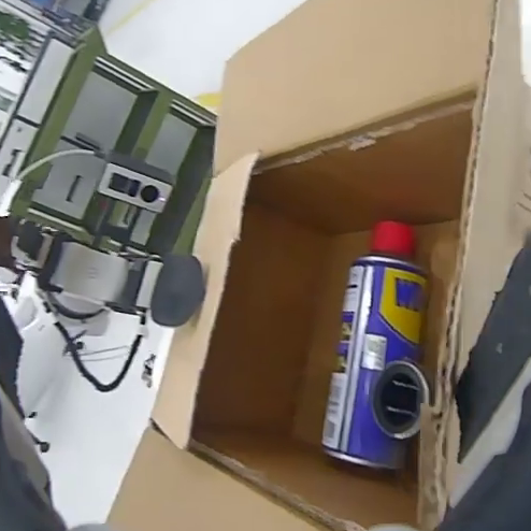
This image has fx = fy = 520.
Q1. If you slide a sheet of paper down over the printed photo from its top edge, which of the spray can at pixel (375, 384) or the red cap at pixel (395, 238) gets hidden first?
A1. the red cap

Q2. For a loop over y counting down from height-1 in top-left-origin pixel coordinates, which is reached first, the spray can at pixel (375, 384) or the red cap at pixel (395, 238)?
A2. the spray can

